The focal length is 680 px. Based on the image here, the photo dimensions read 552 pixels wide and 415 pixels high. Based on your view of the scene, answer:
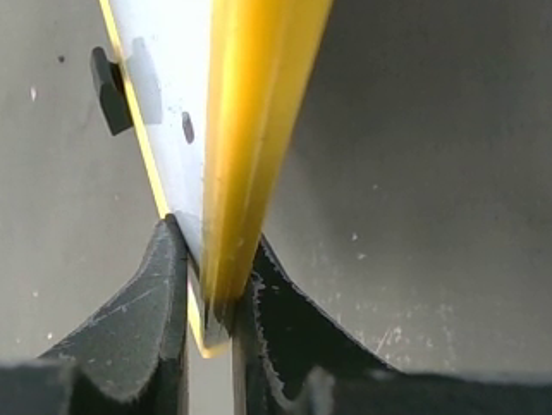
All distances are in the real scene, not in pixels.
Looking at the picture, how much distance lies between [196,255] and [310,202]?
2.93 inches

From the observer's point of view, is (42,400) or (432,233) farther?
(432,233)

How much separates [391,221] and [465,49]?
4.7 centimetres

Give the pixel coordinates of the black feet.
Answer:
(112, 90)

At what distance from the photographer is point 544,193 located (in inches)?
5.90

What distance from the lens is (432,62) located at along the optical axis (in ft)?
0.541

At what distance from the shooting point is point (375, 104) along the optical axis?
0.177 metres

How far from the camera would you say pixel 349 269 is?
0.186 m

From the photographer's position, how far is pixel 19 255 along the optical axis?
310 mm

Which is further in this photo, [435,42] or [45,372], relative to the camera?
[435,42]

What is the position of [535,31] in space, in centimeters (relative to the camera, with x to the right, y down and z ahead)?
(5.7, -3.9, 14.8)

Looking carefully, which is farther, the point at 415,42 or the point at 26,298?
the point at 26,298

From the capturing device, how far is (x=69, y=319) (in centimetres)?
28.3

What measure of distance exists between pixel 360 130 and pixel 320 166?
0.017 meters

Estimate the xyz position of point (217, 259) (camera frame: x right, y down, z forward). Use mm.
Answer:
(-9, 8, 101)

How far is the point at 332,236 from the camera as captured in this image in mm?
189

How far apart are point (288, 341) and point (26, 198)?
0.247m

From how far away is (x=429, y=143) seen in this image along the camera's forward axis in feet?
0.549
